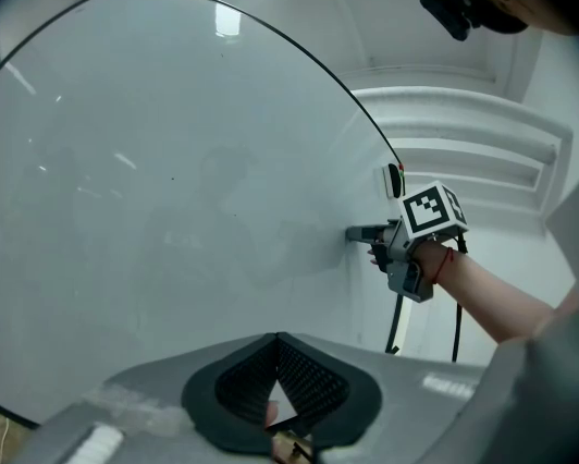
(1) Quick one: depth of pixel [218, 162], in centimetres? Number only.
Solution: 18.3
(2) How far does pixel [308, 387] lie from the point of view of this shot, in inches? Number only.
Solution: 2.6
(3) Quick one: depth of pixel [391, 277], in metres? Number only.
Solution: 0.235
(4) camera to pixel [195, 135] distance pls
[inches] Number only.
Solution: 6.5
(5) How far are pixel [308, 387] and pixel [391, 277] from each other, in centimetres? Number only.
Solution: 22.6
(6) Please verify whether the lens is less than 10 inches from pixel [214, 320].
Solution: yep
